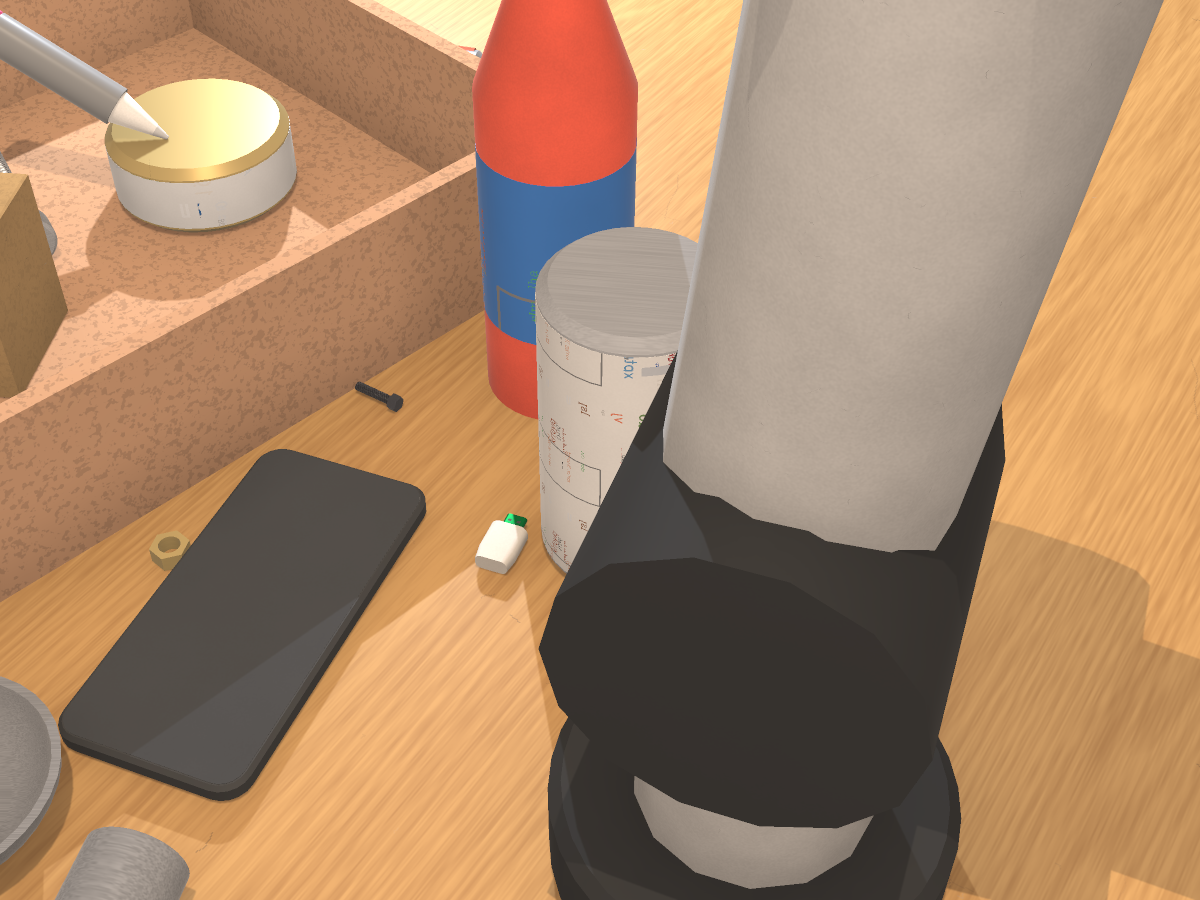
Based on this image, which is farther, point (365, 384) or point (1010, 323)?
point (365, 384)

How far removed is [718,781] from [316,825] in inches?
6.65

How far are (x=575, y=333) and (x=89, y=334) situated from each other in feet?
0.909

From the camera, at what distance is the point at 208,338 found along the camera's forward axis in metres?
0.575

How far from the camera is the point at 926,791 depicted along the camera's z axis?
18.50 inches

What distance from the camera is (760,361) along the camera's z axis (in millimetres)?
316

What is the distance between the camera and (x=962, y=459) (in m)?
0.337

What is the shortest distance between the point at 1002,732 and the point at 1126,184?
347 mm

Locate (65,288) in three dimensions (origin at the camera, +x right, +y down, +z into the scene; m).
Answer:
(-0.237, -0.072, 0.692)

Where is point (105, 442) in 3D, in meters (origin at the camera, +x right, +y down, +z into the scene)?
(-0.179, -0.003, 0.564)

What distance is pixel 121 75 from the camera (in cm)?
82.1

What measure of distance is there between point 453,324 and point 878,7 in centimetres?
43.7

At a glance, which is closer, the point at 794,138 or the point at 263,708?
the point at 794,138

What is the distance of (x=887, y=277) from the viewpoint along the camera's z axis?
289 mm

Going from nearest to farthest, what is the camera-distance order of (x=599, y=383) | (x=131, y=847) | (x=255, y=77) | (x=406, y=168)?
(x=131, y=847)
(x=599, y=383)
(x=406, y=168)
(x=255, y=77)

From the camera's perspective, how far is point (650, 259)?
515 millimetres

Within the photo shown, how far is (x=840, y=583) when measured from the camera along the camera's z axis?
0.336 metres
